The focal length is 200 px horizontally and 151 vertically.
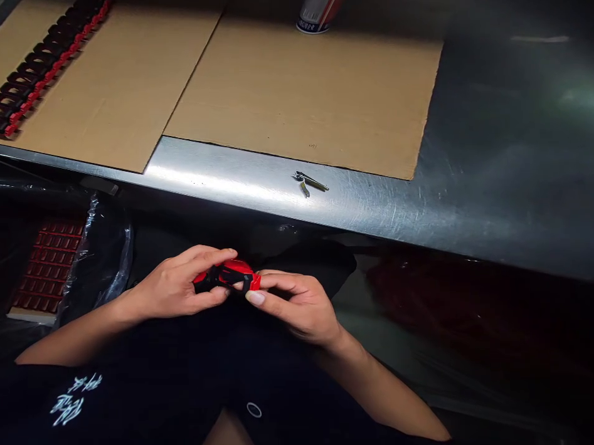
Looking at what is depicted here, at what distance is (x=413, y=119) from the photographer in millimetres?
435

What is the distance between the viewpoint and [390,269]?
1260 millimetres

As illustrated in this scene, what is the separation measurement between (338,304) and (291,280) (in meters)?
1.201

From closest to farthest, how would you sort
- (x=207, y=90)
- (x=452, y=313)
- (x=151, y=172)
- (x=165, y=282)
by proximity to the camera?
(x=165, y=282) → (x=151, y=172) → (x=207, y=90) → (x=452, y=313)

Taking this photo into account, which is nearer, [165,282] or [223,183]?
[165,282]

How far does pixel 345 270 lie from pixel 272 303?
1.374 feet

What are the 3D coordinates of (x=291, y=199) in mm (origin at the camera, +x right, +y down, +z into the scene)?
(-9, -48, 338)

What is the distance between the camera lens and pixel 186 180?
27.8 centimetres

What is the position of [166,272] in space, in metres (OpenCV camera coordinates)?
(-0.132, 0.074, 0.182)

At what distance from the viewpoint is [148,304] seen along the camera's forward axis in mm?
172

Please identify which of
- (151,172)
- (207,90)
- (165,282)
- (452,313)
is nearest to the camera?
(165,282)

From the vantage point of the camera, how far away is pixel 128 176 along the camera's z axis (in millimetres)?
243

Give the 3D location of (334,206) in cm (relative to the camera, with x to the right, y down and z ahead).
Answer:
(5.0, -3.4, 36.1)

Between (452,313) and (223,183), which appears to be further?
(452,313)

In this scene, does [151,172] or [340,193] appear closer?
[151,172]

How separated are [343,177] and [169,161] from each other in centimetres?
28.2

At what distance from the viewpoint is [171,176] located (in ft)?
0.885

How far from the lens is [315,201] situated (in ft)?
1.152

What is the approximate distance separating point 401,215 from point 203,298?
0.334 meters

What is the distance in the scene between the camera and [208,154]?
0.297 m

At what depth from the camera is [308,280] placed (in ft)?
0.789

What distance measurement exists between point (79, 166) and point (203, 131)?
0.227m

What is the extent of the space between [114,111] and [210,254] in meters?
0.368
